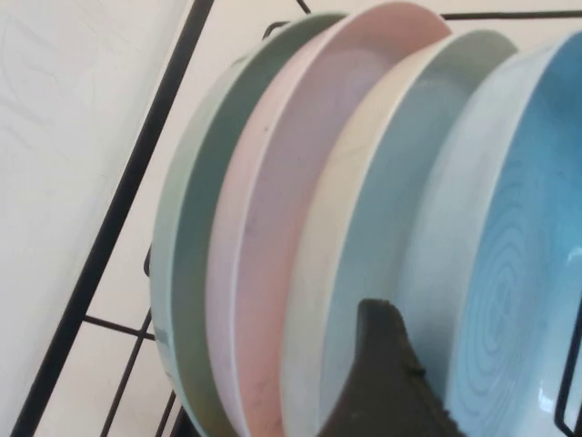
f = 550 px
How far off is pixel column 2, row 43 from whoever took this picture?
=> 422 mm.
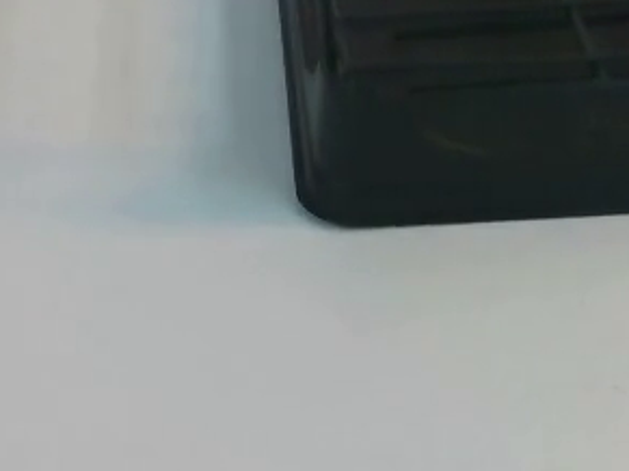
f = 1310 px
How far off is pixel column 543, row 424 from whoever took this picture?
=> 330 mm.
